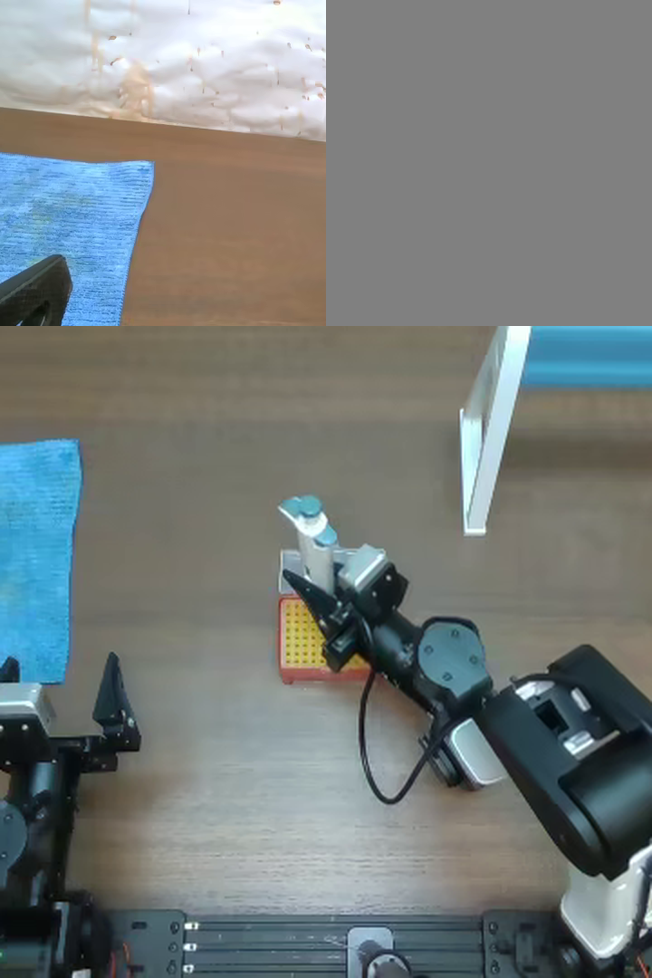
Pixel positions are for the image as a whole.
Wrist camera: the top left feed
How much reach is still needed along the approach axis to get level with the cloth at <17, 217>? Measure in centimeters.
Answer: Approx. 19 centimeters.
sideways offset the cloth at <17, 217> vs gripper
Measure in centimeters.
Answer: 23 centimeters left.
